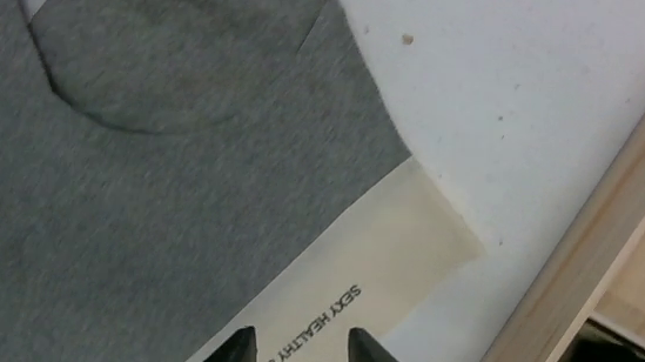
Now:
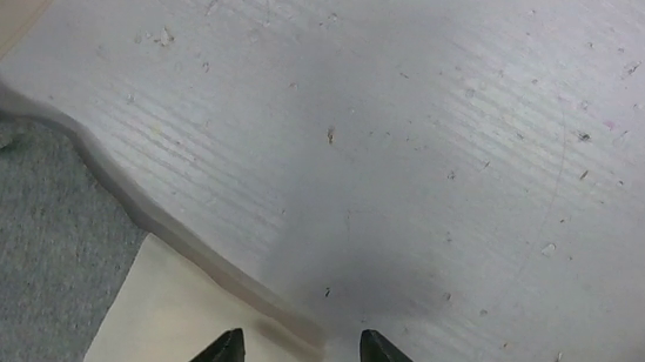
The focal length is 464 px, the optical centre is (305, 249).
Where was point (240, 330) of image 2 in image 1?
on the gripper
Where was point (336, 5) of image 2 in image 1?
[387, 44]
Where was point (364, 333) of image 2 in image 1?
on the gripper
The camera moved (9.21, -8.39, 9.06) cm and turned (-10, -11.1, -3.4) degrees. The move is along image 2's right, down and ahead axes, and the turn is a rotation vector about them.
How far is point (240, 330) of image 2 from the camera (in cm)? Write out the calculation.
Match in image 1: it moves with the camera, so can't triangulate
Estimated depth ≈ 14.2 cm
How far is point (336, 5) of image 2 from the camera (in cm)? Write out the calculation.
Match in image 1: (387, 44)
Lens distortion: small
Corrected for the turn = (387, 44) rotated by (10, 11.1, 3.4) degrees = (516, -70)
Disparity in x = 516 - 336 = 180 px
Pixels from centre = 516 - 305 = 211 px
Depth = (focal length × move right - pixels from centre × move ahead) / disparity = (464 × 9.21 - 211 × 9.06) / 180 = (4273.44 - 1911.66) / 180 = 2361.78 / 180 = 13.1 cm
